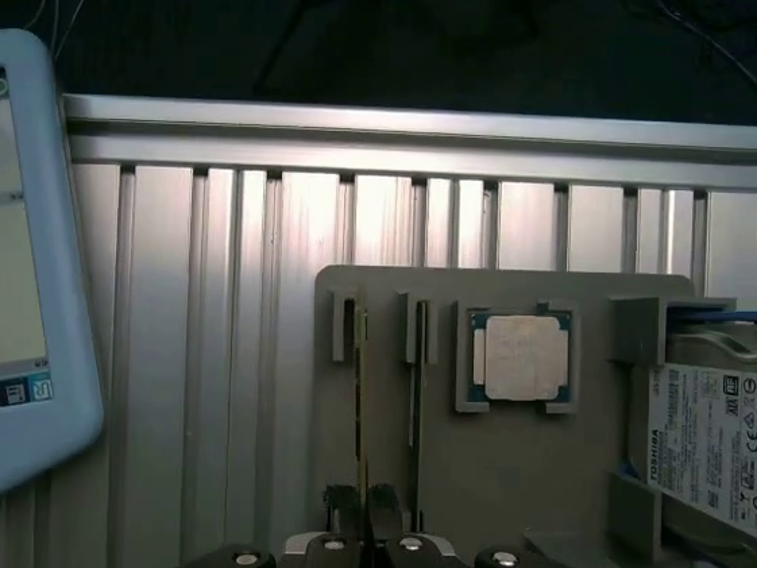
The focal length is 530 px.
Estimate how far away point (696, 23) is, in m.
1.154
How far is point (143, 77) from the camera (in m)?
1.112
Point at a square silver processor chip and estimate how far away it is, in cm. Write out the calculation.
Location: (521, 350)
Endpoints: (474, 358), (567, 358)
Size in pixels = 567 − 474 = 93 px
Real size ≈ 4.8 cm
Depth = focal length × real size ÷ size in pixels = 530 × 4.8 ÷ 93 = 27.4 cm
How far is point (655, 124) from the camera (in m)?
0.296
